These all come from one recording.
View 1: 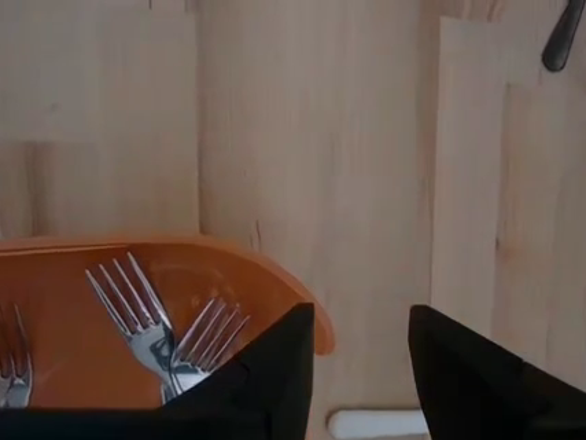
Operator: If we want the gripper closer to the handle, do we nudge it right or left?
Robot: Right.
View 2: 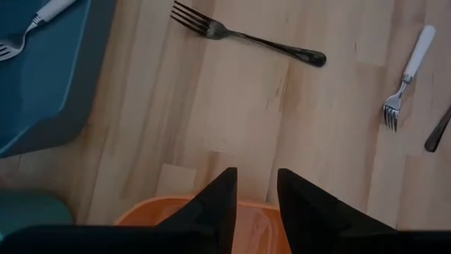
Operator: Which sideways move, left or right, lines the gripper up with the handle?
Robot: Right.
